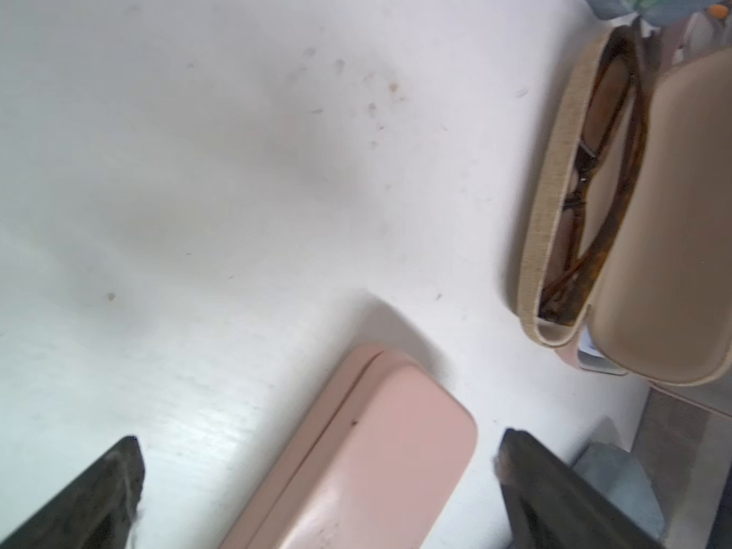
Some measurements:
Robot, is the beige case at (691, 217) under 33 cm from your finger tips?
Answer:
Yes.
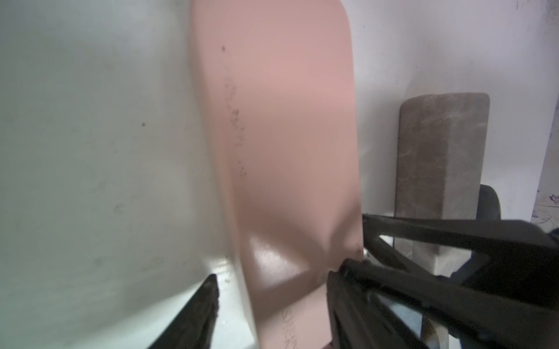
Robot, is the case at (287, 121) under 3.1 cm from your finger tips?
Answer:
No.
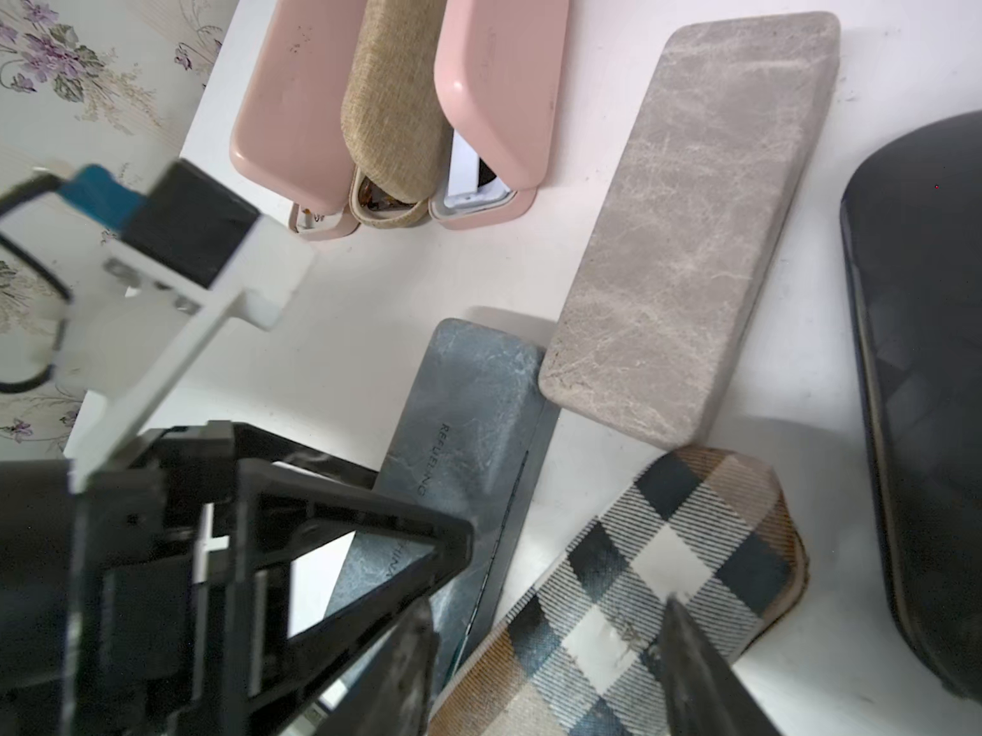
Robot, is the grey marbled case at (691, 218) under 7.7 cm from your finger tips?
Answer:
No.
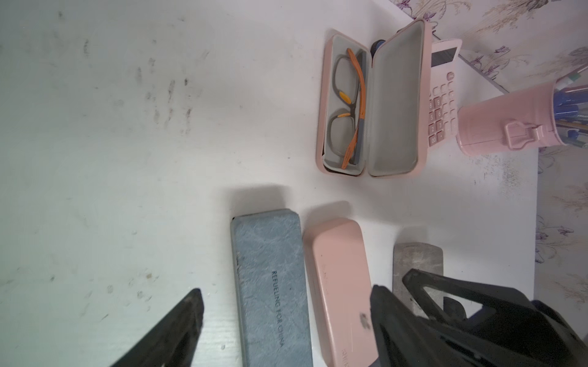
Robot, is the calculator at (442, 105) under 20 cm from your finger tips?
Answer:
No.
